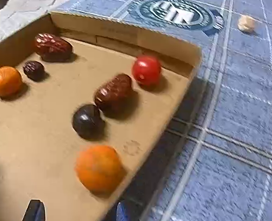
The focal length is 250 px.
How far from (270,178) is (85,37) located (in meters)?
0.251

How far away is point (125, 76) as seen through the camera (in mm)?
217

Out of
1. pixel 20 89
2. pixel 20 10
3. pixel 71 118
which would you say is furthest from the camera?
pixel 20 10

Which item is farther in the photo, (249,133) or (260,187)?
(249,133)

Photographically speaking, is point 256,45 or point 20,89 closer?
point 20,89

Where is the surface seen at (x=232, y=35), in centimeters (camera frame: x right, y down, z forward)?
(14.5, -11.0, 32.9)

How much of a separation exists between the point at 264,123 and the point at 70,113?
18.7 centimetres

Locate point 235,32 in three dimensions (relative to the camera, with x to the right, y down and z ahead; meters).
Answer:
(0.153, -0.117, 0.336)

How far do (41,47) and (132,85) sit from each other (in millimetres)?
116

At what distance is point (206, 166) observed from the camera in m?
0.187

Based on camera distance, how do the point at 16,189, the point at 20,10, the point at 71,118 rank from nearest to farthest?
the point at 16,189 < the point at 71,118 < the point at 20,10

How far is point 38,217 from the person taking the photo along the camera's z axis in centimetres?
9.1

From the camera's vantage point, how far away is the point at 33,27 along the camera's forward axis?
0.275 meters

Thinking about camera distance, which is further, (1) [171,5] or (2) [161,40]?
(1) [171,5]

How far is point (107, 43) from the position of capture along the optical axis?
0.282 meters

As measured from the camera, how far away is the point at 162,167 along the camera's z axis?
18.4 cm

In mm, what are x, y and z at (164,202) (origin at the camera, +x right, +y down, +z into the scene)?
(22, 64, 165)

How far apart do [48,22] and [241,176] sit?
0.278 meters

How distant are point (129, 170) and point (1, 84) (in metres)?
0.146

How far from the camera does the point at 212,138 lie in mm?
205

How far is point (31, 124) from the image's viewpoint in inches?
7.96

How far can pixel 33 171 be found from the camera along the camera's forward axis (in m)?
0.171

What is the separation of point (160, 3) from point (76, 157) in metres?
0.313
